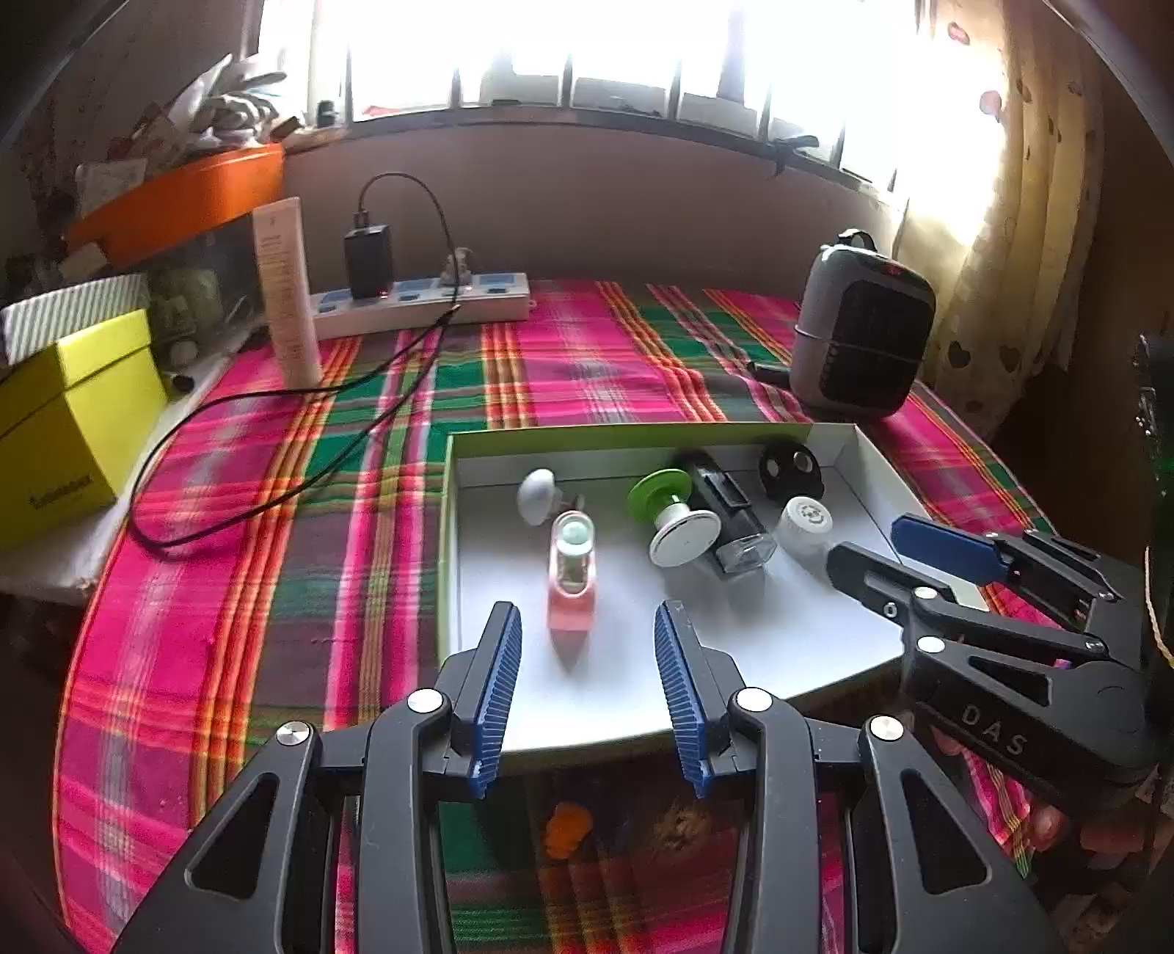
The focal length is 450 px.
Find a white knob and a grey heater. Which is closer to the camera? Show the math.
White knob: at (538, 496), depth ~ 20.0 cm
Grey heater: at (863, 331), depth ~ 26.9 cm
Compare the depths: 20.0 < 26.9
Answer: white knob
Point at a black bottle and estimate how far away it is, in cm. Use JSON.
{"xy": [727, 514], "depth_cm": 20.2}
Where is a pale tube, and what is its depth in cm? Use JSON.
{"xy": [287, 294], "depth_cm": 24.0}
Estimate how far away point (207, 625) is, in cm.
15.2
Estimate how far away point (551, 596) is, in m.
0.164
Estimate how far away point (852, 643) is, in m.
0.178
